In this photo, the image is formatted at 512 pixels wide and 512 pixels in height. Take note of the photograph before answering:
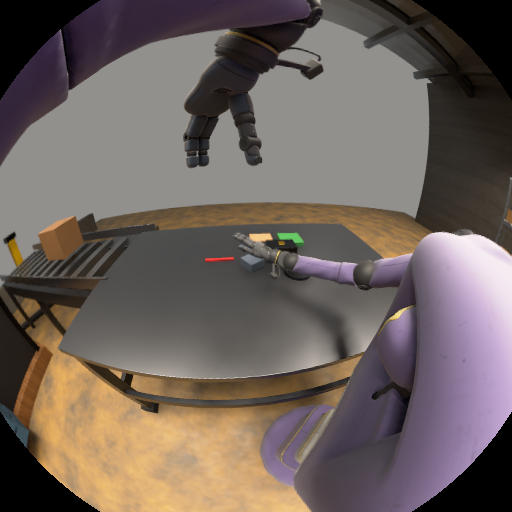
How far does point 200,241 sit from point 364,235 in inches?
137.41

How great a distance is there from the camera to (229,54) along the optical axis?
8.4cm

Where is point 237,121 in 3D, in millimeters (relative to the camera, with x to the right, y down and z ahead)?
(-19, -142, 153)

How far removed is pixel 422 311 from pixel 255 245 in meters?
0.612

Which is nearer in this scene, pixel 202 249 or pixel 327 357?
pixel 327 357

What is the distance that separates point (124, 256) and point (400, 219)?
708.3 centimetres

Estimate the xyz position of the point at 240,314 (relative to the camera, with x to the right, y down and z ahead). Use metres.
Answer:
(-0.052, 0.196, 0.582)

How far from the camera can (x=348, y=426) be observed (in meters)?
0.160

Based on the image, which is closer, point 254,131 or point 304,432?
point 254,131

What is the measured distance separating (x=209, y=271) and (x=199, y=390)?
0.915 m

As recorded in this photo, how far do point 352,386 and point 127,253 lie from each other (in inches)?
47.87

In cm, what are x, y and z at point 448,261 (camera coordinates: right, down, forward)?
(20.2, 0.6, 11.2)

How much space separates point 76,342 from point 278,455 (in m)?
0.950

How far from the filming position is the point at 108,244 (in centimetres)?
120.6

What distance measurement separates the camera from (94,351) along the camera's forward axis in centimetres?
36.8

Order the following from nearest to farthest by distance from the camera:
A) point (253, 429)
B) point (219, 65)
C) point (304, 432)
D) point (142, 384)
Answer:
point (219, 65) → point (304, 432) → point (253, 429) → point (142, 384)

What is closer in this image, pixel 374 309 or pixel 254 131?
pixel 254 131

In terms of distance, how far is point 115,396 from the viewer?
765 mm

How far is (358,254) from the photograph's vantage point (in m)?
0.936

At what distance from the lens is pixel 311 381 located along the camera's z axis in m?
1.050

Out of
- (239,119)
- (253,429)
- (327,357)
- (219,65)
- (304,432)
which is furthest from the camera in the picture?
(253,429)

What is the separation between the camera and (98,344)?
395 mm

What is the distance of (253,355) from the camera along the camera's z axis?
1.475 ft
